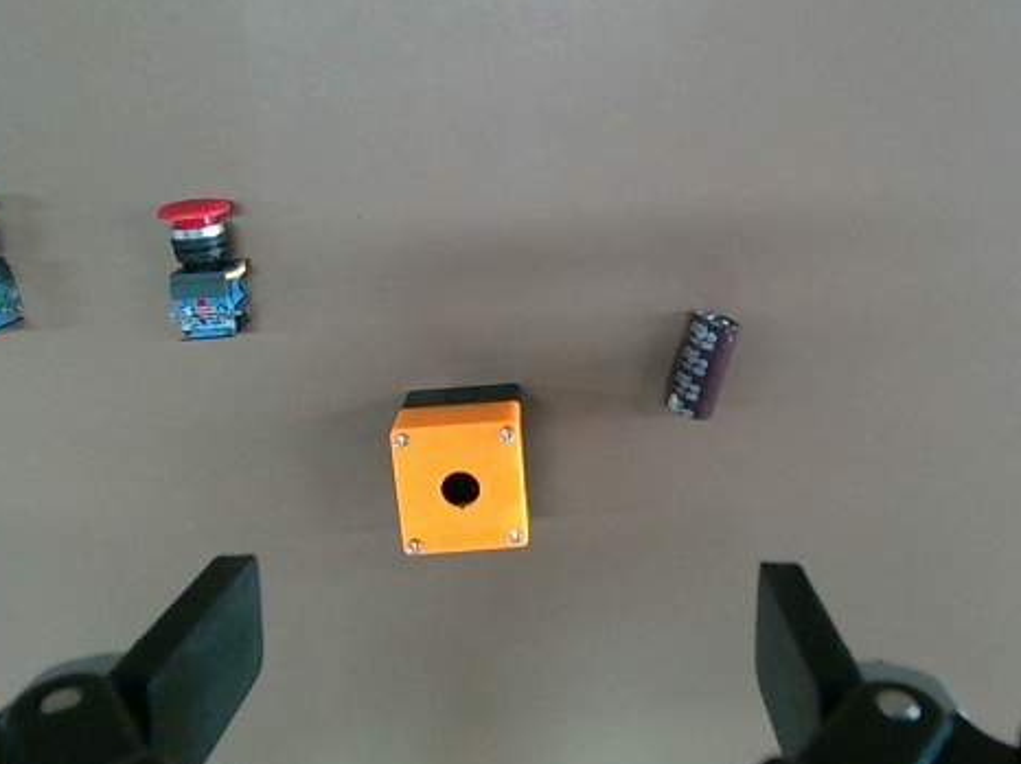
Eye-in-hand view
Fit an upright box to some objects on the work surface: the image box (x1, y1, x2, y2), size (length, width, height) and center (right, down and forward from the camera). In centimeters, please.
orange box: [390, 385, 530, 556], [8.3, 7.2, 6.5], [-2.7, 4.6, 52.1] cm
red push button: [158, 197, 232, 230], [3.6, 1.4, 3.0], [-17.8, -9.9, 48.9] cm
black cylindrical capacitor: [666, 311, 741, 420], [6.4, 2.8, 2.9], [11.5, -1.2, 51.5] cm

